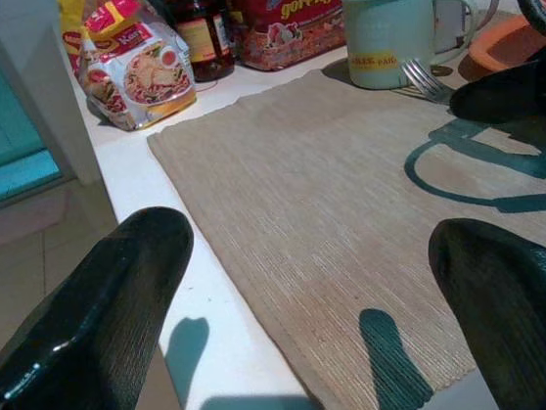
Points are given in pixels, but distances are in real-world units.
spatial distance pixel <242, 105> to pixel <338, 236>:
0.216 m
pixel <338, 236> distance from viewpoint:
0.207 m
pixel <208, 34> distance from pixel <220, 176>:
0.235 m
